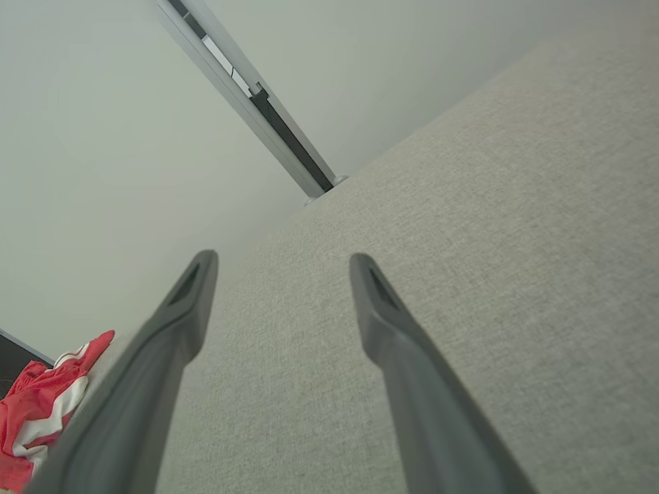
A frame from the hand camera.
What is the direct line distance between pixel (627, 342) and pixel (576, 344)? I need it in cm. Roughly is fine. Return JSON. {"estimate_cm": 2}
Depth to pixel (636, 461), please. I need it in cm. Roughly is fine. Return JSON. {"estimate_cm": 12}
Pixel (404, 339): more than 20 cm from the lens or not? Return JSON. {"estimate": false}
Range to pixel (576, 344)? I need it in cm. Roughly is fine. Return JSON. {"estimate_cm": 16}
